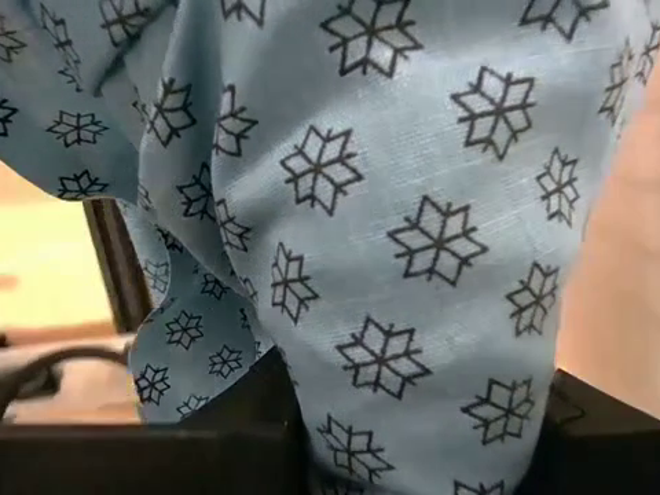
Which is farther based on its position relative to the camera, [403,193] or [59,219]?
[59,219]

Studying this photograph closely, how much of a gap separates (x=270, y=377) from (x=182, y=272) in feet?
0.205

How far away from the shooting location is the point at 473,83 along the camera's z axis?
0.054 meters

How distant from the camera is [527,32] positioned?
52mm

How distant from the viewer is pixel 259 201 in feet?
0.207

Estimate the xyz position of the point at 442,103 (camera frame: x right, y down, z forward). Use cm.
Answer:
(1.4, -1.8, 5.4)

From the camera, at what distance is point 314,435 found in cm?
6.3

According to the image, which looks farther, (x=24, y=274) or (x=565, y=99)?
(x=24, y=274)

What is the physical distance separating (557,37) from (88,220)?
0.321m

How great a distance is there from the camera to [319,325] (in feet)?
0.197

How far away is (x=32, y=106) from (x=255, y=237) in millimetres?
71

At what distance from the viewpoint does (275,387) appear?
0.068 meters

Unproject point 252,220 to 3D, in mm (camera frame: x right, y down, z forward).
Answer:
(-11, -4, 65)

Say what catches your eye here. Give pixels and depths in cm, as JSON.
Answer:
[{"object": "cloth", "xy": [374, 219], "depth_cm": 5.7}]

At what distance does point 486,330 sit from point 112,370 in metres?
0.331

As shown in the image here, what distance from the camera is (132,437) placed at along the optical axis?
0.035 meters

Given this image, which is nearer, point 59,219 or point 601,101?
point 601,101

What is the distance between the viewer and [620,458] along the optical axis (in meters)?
0.045
